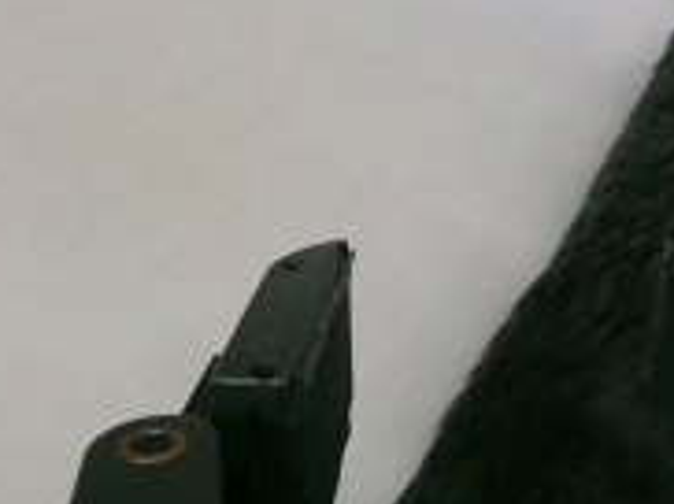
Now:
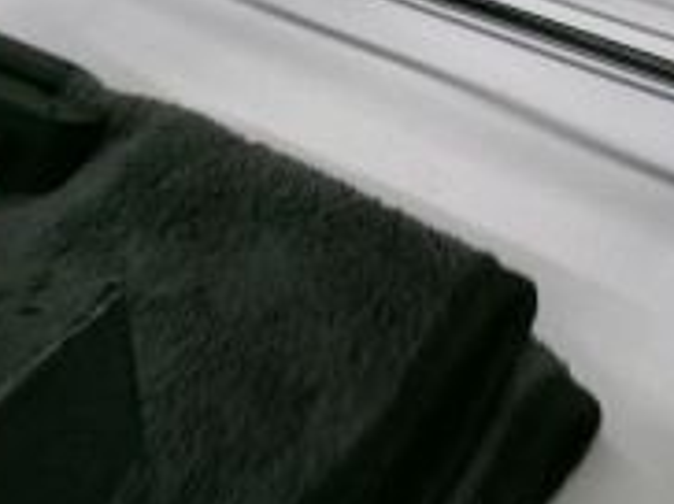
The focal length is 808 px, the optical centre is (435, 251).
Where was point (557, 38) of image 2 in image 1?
out of view
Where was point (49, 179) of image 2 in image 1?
moved
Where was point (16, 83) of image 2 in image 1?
moved
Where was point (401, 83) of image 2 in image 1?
out of view
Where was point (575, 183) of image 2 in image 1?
out of view
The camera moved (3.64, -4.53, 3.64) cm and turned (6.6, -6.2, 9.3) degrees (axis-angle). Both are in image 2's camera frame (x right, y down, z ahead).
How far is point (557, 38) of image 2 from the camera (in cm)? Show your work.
In image 1: out of view, so can't triangulate
Estimated depth ≈ 20.5 cm
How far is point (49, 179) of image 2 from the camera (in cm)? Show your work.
In image 1: it moved, so can't triangulate
Estimated depth ≈ 18.6 cm
